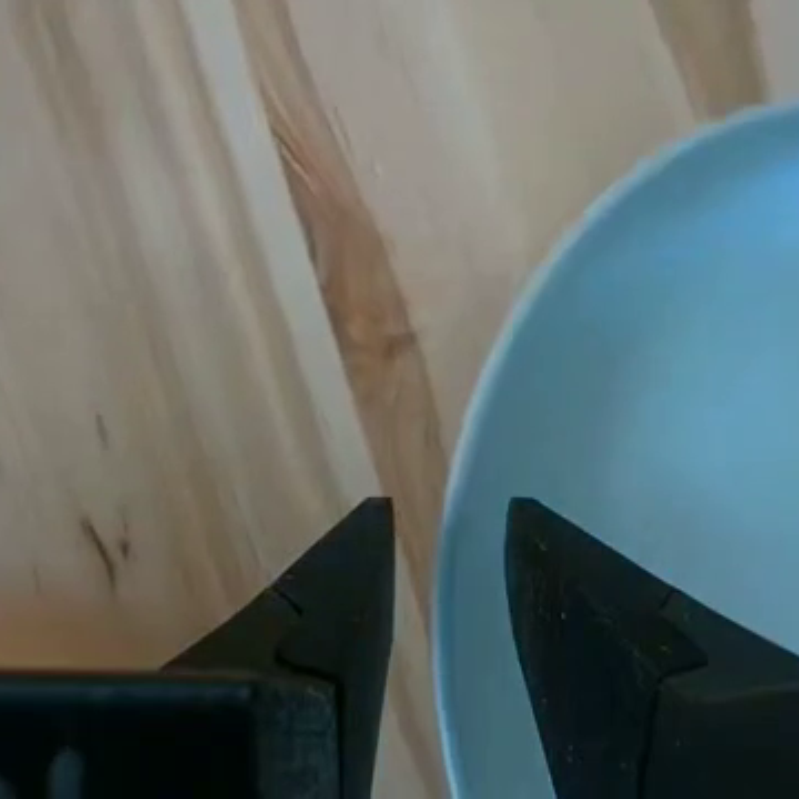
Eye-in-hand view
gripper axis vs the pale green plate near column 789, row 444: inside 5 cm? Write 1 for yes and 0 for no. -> 0
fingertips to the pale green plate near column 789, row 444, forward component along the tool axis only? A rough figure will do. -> 0.05 m
